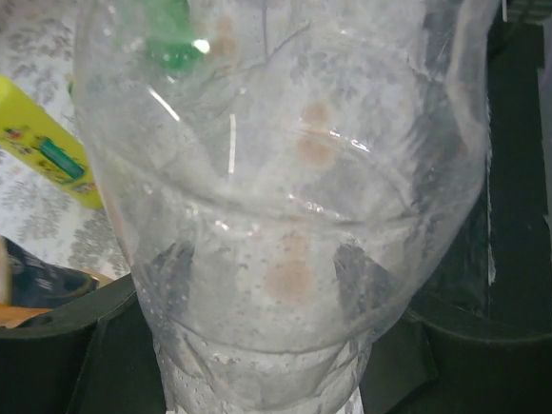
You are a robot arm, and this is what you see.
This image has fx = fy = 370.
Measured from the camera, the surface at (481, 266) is 35.3 centimetres away.
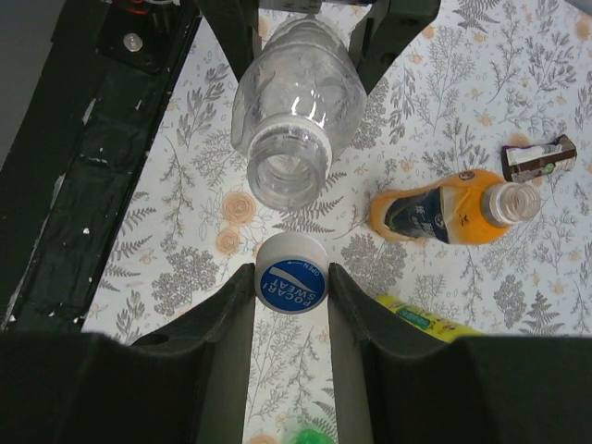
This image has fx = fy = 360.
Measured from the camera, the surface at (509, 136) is 51.6 centimetres away.
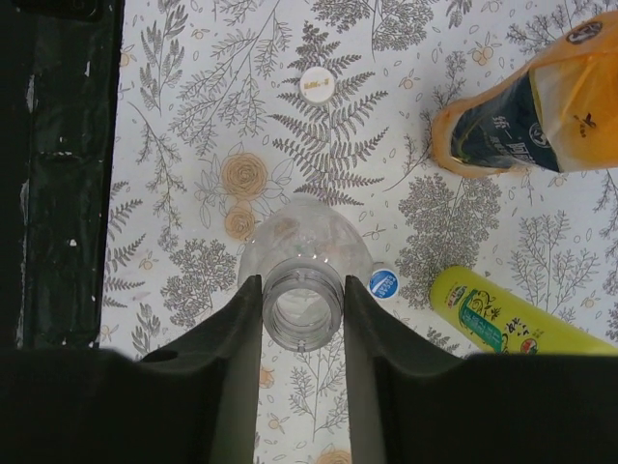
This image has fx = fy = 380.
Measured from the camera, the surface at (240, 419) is 8.2 centimetres away.
